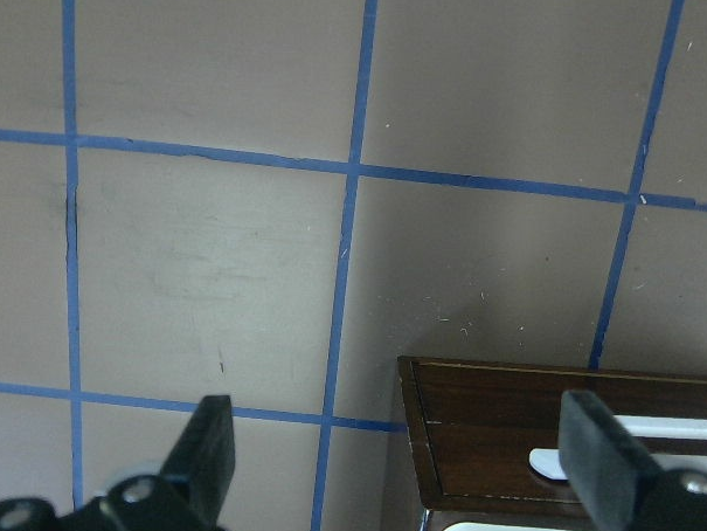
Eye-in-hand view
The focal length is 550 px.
### Where along the depth axis is the spot at pixel [203, 502], counting from the camera? I need it in millimetres.
115 millimetres

### Determine whether the spot at pixel [18, 529] is positioned farther from the camera than the spot at pixel [125, 377].
no

### Find the depth of the spot at pixel [631, 292]. I need it in millimetres.
483 millimetres

### Which is closer to where the photo was taken from, the spot at pixel [324, 170] or the spot at pixel [188, 495]?
the spot at pixel [188, 495]

### what is distance between the spot at pixel [203, 502] and the spot at pixel [324, 170]
I need it in millimetres.
371 millimetres

### So how far away from us is the spot at pixel [40, 448] in this picture? I need it in millimetres.
527 millimetres

